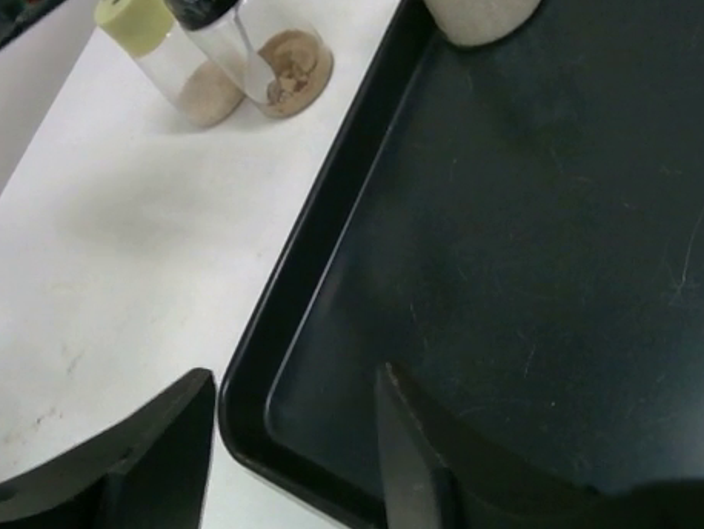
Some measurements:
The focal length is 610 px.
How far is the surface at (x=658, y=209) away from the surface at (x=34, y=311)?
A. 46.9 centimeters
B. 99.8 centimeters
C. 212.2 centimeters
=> A. 46.9 centimeters
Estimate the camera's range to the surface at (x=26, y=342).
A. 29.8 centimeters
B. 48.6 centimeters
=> B. 48.6 centimeters
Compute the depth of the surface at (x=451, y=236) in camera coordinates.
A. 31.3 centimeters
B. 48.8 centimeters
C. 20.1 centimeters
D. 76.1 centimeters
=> A. 31.3 centimeters
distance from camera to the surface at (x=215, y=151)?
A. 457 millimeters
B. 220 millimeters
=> A. 457 millimeters
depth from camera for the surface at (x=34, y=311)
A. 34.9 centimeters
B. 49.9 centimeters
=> B. 49.9 centimeters
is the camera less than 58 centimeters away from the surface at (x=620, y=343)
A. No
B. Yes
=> B. Yes
